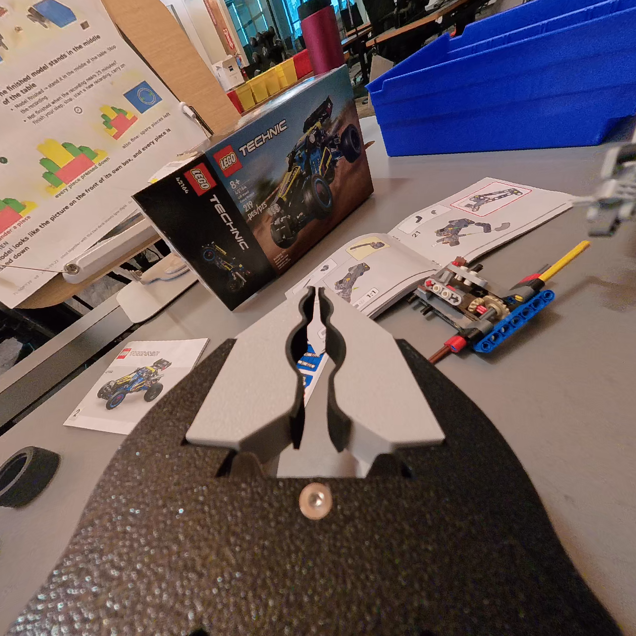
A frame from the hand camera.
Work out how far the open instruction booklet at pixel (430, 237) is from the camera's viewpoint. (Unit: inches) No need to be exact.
approximately 10 inches
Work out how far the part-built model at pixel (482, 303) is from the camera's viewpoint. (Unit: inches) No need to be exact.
approximately 7 inches
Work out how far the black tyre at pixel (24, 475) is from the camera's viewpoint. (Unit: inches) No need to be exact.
approximately 9 inches
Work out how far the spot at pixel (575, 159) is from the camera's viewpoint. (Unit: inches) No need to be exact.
approximately 11 inches
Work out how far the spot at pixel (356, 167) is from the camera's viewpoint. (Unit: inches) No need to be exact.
approximately 13 inches
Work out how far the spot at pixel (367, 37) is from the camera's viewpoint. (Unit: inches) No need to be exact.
approximately 139 inches
